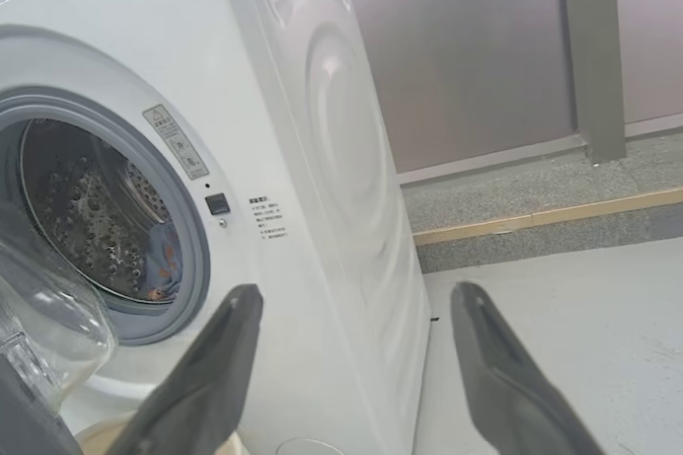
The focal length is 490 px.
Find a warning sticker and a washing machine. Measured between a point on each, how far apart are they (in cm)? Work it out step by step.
Warning sticker: at (157, 115), depth ≈ 47.9 cm
Washing machine: at (82, 37), depth ≈ 44.7 cm
Offset across the image ≈ 8.8 cm
Depth offset = 47.9 − 44.7 = 3.2 cm
Straight-line distance = √(offset across the image² + depth offset²) = √(8.8² + 3.2²) = 9.4 cm
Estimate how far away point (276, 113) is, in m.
0.456
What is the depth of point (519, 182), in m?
1.200
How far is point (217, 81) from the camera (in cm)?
43.6
